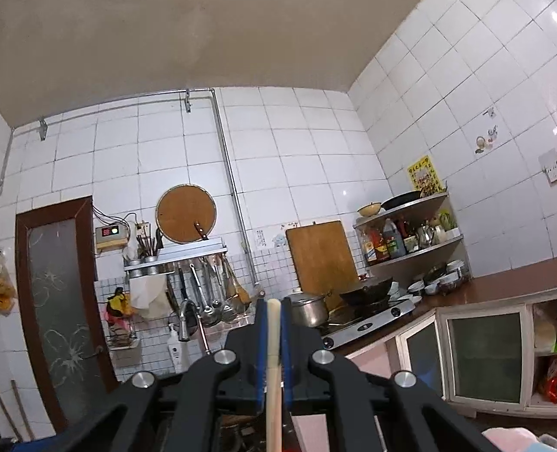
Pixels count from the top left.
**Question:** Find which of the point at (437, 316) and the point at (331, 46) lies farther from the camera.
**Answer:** The point at (331, 46).

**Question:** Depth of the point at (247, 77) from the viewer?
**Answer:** Depth: 1.90 m.

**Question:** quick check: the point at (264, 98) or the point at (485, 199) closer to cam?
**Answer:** I'd say the point at (485, 199).

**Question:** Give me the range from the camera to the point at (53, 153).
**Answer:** About 1.34 m from the camera.

